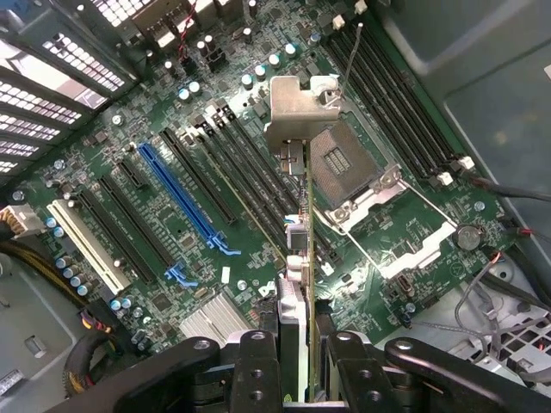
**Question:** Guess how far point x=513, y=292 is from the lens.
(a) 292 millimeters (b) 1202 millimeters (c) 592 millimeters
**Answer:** (a)

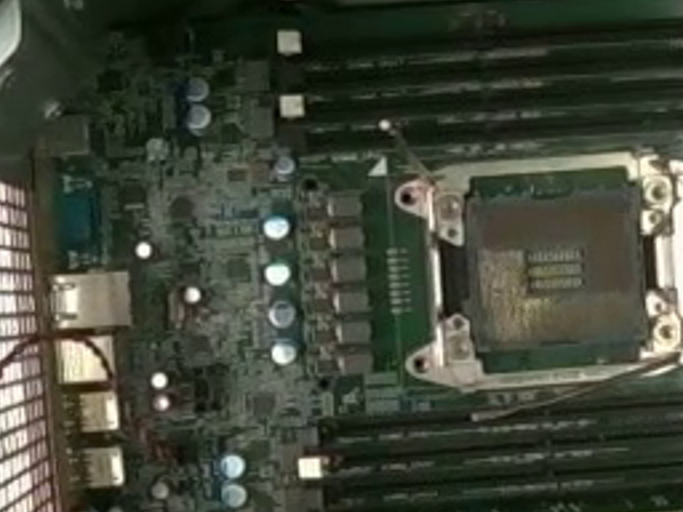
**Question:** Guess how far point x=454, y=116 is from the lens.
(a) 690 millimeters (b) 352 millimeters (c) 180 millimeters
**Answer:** (b)

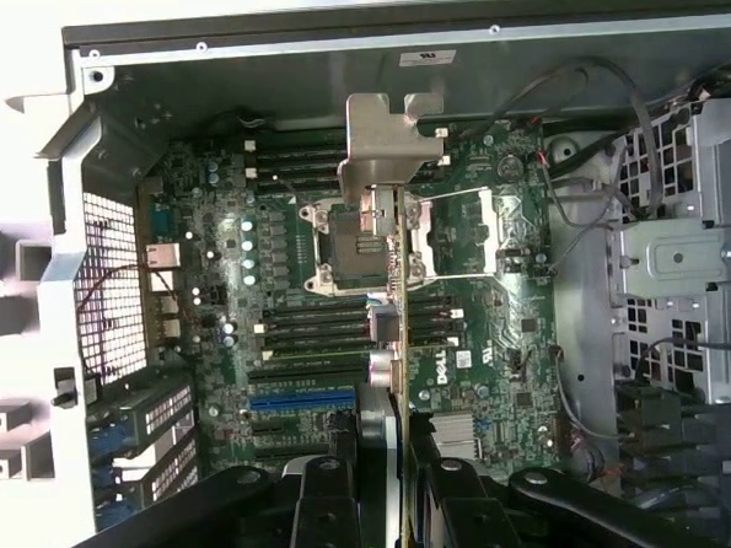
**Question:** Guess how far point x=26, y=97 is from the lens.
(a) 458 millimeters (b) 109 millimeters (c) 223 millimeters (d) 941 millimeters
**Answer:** (c)

